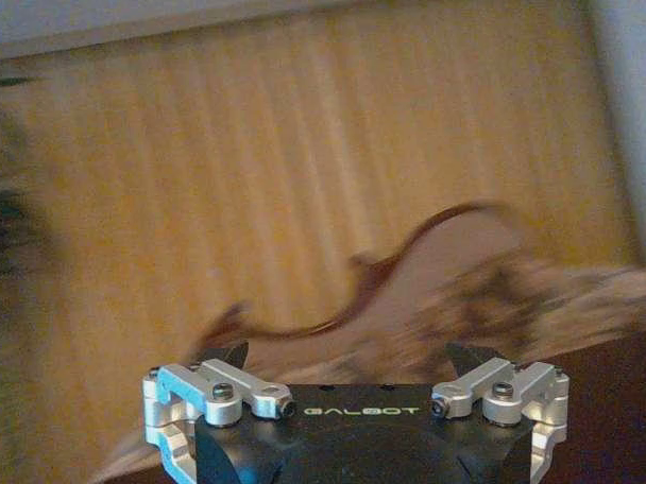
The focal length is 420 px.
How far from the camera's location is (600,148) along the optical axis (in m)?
1.936

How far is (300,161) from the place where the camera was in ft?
6.022

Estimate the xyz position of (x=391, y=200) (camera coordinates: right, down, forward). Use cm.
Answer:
(30.6, -18.7, 186.8)

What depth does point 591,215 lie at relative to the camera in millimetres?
1954

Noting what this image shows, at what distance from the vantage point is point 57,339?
5.509 feet

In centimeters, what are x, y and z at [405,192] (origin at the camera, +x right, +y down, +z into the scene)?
(36.9, -22.1, 187.6)

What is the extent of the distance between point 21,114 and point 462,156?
1.871m

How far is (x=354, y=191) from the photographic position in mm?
1852

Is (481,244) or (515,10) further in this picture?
(515,10)

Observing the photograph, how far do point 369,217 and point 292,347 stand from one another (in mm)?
729

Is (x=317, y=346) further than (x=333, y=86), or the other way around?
(x=333, y=86)

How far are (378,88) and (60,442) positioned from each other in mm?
2004

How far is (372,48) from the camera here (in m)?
1.894

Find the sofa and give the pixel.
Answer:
(430, 298)

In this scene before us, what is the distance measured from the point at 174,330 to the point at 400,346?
3.219 feet

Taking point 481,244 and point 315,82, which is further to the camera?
point 315,82

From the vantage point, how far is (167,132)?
1788 millimetres

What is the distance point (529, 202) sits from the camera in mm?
1950
